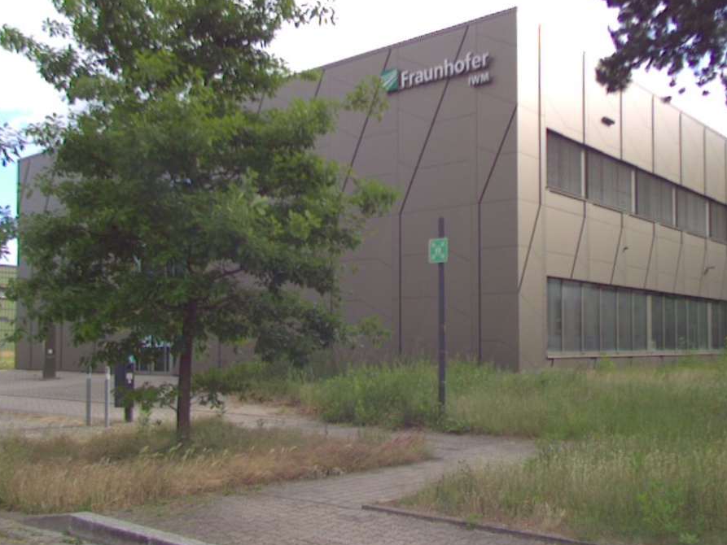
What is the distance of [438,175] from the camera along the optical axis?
23.0m

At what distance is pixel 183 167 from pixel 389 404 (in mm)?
6301

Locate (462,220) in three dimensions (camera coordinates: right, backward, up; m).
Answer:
(2.73, -22.25, 1.39)

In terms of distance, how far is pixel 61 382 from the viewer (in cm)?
3002

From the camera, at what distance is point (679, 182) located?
100 ft

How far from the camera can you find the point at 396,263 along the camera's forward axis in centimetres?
2374

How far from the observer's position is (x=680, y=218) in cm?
3052

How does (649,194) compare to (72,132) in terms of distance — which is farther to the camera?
(649,194)

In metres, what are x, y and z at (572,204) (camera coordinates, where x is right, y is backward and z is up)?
(6.06, -23.60, 1.91)

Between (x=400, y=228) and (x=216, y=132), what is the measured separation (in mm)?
15423

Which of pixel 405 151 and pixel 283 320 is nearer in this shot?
pixel 283 320

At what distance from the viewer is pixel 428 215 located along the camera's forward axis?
23.1 metres

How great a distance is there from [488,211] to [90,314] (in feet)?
46.9

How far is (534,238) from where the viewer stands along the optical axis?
71.7 feet

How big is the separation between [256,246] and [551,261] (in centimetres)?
1549

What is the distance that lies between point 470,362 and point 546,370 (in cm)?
179

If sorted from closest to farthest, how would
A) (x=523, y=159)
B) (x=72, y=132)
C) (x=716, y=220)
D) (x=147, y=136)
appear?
(x=147, y=136) → (x=72, y=132) → (x=523, y=159) → (x=716, y=220)

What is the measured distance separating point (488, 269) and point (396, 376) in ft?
17.2

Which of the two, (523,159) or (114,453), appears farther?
(523,159)

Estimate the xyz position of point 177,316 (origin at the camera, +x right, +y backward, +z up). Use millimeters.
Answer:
(-2623, -11461, -609)

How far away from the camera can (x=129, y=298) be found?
353 inches

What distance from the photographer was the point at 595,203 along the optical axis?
977 inches

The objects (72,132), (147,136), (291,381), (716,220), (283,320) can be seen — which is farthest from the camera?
(716,220)
